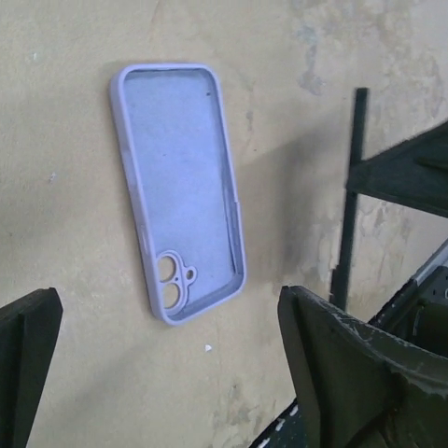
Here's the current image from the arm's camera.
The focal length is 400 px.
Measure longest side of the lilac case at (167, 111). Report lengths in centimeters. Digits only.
15.3
